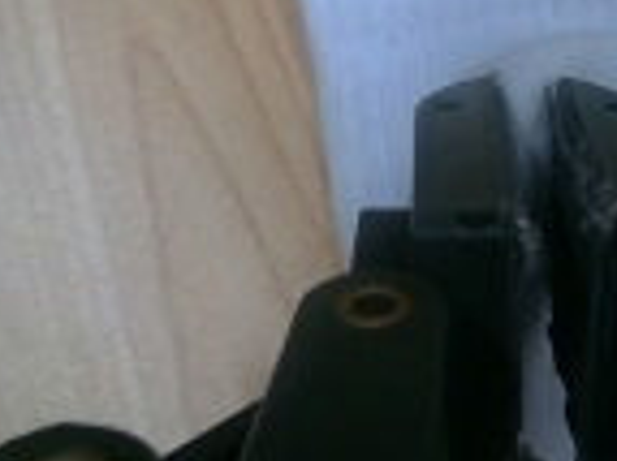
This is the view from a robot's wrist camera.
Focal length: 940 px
Give me the range from the camera to the spot at <66, 402>.
A. 13.1 cm B. 21.3 cm
Answer:
A
is the spot at <2, 252> nearer to camera compared to the spot at <584, 252>
A. No B. Yes
Answer:
A
What distance separates the spot at <606, 213> from the camera?
A. 7.7 cm B. 11.9 cm C. 5.0 cm
Answer:
A
Tell me how far into the scene the spot at <498, 329> sits, measured from the camera.
A. 7.8 cm B. 12.2 cm
Answer:
A
What distance is the spot at <32, 303> from the camera at?
A. 7.9 cm B. 13.4 cm C. 4.6 cm D. 22.7 cm
Answer:
B
